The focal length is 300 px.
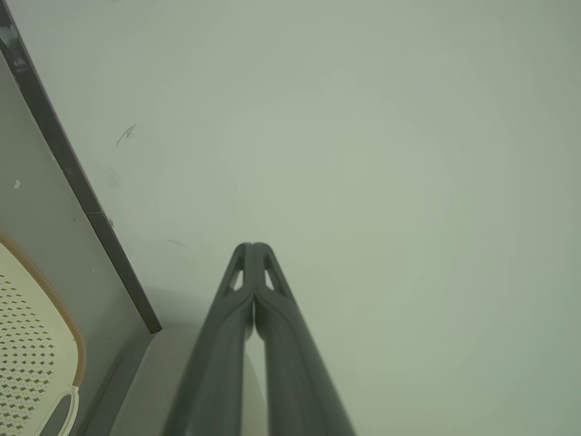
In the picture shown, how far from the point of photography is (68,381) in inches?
15.16

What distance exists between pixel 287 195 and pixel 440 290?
410 millimetres

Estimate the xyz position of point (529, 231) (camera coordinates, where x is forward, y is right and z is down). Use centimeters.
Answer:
(58.9, 45.7, 2.6)

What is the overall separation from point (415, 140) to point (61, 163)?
697 millimetres

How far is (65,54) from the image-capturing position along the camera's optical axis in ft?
1.53

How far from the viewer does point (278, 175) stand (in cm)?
57.3

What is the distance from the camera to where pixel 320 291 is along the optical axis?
2.364 ft

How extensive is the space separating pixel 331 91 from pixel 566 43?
13.15 inches

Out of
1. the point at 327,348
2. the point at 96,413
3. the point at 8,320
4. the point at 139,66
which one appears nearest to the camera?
the point at 8,320

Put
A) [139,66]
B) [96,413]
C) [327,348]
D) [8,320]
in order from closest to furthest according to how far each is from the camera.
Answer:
[8,320] < [139,66] < [96,413] < [327,348]

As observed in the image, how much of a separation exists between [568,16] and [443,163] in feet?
0.82

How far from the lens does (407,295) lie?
697 mm

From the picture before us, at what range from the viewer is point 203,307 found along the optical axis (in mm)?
795

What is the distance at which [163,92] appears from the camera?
49.9 cm

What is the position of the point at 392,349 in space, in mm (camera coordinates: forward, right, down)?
(801, 277, 357)

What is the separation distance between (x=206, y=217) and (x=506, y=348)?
2.720ft

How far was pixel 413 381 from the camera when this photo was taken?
0.88 metres

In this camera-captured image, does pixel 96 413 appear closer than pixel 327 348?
Yes

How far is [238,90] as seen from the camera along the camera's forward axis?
0.49m

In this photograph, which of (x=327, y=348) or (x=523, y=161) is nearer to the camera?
(x=523, y=161)

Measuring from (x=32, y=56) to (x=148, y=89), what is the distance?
0.22m

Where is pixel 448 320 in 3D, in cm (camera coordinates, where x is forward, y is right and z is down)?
(72.6, 38.0, 24.7)

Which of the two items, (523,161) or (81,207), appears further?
(81,207)
